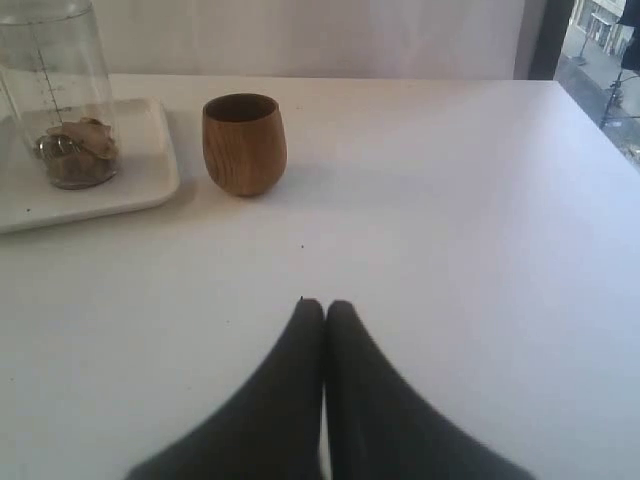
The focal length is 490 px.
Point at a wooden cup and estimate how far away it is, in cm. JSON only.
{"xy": [243, 130], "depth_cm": 41.4}
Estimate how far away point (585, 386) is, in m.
0.288
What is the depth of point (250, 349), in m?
0.314
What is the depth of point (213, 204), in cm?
45.1
